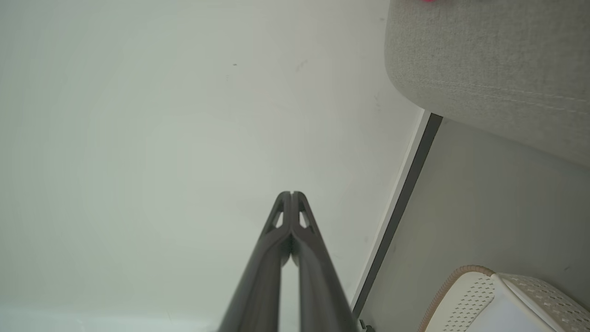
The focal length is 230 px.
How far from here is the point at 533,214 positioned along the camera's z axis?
40.4 cm

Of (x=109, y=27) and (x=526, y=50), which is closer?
(x=526, y=50)

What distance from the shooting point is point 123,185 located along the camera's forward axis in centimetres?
67.4

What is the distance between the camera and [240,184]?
27.76 inches

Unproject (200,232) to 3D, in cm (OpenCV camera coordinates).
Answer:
(-32.6, 16.7, 78.0)

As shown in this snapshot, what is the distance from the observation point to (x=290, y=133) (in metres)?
0.641

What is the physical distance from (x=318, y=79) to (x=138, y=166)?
57.3 cm

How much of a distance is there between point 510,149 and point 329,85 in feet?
1.433

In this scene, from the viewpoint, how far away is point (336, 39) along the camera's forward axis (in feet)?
1.775

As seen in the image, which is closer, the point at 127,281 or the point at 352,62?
the point at 352,62

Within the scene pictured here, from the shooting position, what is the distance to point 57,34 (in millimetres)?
483

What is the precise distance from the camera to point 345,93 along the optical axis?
60.2 centimetres

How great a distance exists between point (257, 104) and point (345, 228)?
1.695ft

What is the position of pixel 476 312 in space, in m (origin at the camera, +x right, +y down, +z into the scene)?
(0.380, 0.266, 0.442)

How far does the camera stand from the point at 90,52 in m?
0.508

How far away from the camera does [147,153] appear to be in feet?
2.090

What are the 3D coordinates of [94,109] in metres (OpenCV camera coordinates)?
(-0.525, -0.197, 0.569)

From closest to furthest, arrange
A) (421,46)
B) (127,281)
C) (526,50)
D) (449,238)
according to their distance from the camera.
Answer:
(526,50) → (421,46) → (449,238) → (127,281)

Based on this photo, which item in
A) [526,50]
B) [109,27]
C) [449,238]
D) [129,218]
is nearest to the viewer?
[526,50]

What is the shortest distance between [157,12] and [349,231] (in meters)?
0.835

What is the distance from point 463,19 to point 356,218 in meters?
0.675

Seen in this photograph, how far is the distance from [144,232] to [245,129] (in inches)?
20.11

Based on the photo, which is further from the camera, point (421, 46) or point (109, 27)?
point (109, 27)
